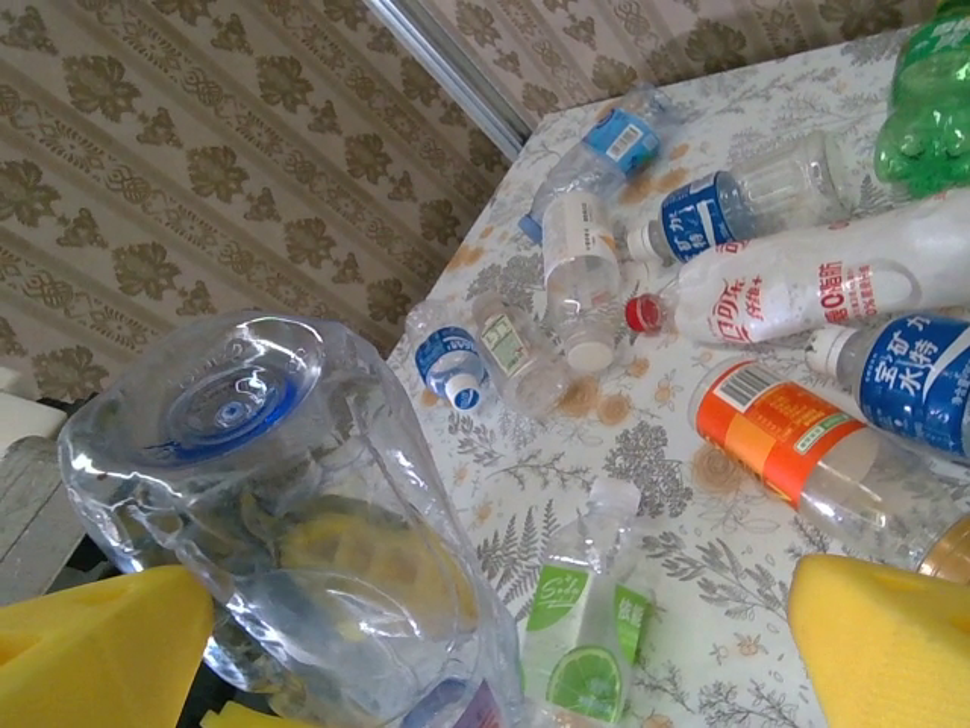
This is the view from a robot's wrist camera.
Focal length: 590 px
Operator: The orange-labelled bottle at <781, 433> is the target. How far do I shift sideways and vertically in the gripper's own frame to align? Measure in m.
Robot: Shift 0.153 metres right and 0.091 metres down.
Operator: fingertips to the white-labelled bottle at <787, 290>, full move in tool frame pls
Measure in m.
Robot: It's 0.189 metres right, 0.044 metres down and 0.285 metres forward.
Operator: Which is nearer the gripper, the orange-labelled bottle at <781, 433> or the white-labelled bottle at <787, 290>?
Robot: It would be the orange-labelled bottle.
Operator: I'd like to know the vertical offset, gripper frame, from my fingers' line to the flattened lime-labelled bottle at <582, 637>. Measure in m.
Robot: Around 0.206 metres down, I think.
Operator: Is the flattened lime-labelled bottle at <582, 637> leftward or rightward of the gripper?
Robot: I'd say right.
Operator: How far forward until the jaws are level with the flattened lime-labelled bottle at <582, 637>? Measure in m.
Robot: About 0.164 metres.
